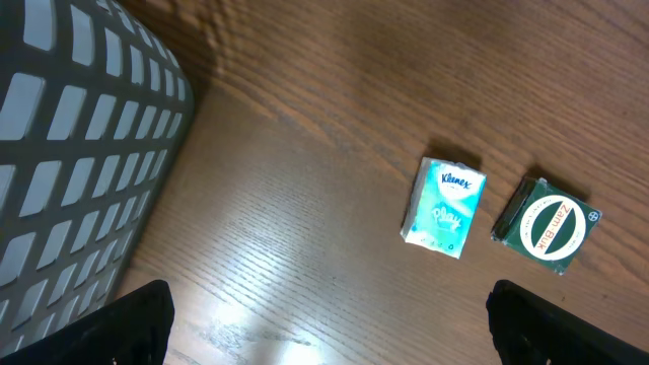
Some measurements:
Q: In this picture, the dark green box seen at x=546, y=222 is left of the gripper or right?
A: right
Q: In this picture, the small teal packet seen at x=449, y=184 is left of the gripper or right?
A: right
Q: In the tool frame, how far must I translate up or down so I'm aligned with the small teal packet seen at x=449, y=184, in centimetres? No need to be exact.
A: down by 5 centimetres
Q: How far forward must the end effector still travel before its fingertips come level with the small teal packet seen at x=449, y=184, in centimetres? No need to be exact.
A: approximately 18 centimetres
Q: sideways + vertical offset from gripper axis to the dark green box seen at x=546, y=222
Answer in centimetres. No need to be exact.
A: right by 19 centimetres / down by 8 centimetres
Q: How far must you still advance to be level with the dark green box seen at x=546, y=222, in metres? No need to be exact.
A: approximately 0.16 metres
